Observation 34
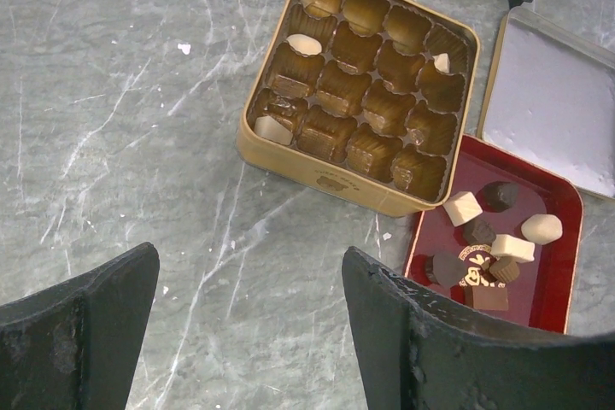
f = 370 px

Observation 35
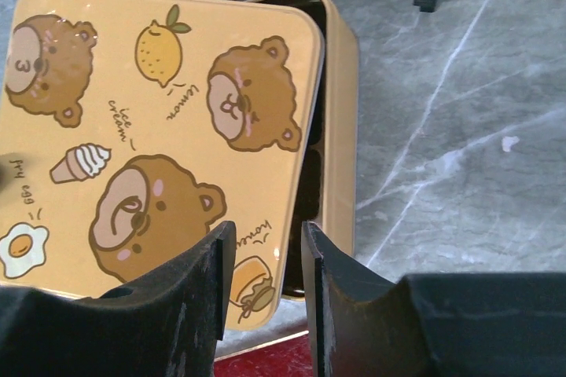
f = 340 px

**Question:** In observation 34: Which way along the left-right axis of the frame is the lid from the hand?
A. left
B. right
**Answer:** B.

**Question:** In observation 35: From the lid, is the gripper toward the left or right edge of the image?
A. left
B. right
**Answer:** B.

